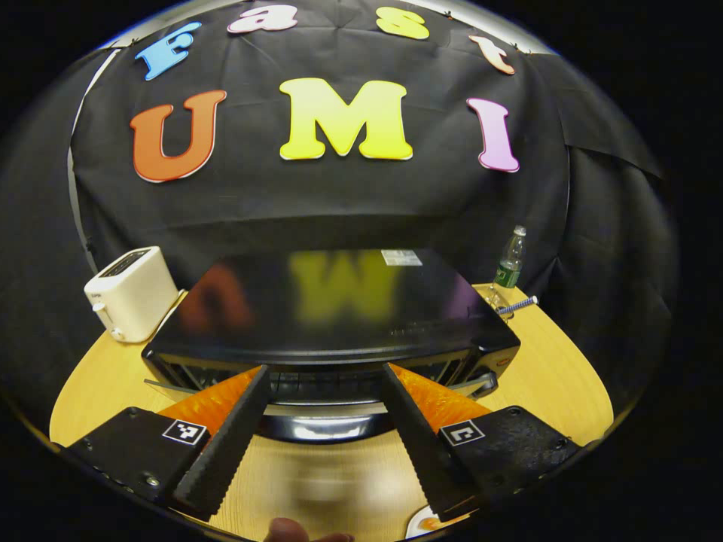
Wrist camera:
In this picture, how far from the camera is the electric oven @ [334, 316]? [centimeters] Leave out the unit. 18.0
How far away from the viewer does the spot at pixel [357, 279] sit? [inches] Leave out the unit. 9.4
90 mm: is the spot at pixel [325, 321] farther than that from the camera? Yes
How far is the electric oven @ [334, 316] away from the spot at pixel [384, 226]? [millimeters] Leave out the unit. 440
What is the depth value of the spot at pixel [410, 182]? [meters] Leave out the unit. 0.552
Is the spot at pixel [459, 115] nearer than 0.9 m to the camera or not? Yes
